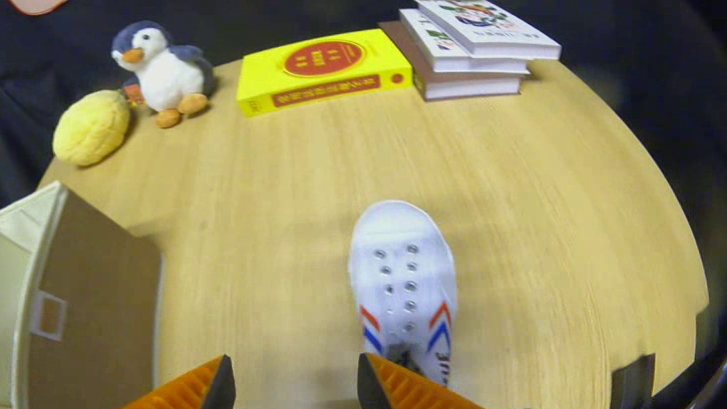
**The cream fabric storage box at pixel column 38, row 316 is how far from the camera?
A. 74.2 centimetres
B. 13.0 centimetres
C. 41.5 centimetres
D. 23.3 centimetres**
B.

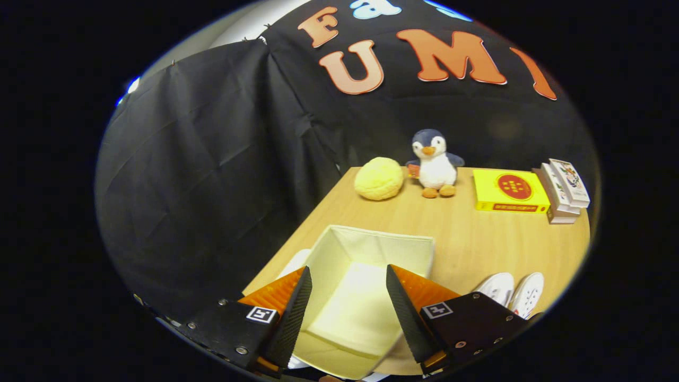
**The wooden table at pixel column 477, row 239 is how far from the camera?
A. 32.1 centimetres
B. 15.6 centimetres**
A.

